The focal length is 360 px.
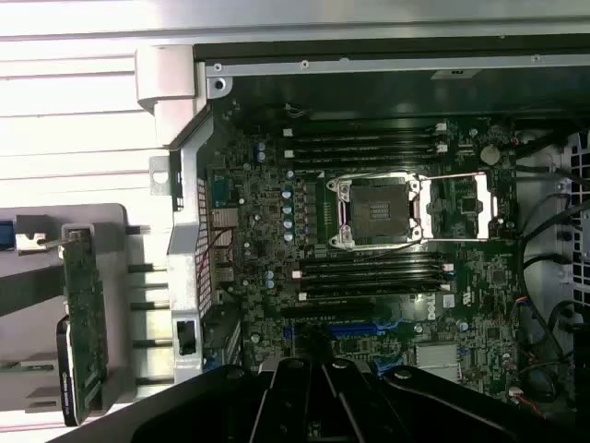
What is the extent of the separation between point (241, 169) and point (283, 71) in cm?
15.8

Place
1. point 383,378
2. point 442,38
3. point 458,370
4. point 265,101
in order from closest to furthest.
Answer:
1. point 383,378
2. point 442,38
3. point 265,101
4. point 458,370

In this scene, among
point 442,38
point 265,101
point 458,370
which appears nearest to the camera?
point 442,38

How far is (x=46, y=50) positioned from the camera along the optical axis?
14.29 inches

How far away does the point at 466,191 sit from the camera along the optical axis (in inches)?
14.31

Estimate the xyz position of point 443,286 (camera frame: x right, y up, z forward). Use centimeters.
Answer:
(14.5, -5.9, 35.1)

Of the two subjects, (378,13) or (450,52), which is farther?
(378,13)

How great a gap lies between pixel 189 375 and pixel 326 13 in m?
0.353

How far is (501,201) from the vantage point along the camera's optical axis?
36.4 cm

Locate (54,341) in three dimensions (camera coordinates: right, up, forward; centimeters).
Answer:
(-24.6, -11.9, 36.8)

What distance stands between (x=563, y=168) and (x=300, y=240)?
0.291 m

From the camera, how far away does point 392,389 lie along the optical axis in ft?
0.320

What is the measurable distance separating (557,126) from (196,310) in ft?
1.297

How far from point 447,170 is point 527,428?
0.320 m

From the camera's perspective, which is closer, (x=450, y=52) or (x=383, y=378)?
(x=383, y=378)

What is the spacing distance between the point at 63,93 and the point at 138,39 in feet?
0.311

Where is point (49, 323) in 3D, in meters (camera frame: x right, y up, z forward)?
(-0.251, -0.100, 0.368)

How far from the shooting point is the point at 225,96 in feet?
0.691

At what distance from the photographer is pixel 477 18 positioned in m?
0.365

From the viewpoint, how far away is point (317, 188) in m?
0.358

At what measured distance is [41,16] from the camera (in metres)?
0.362

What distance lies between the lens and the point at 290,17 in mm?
365

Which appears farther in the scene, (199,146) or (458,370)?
(458,370)
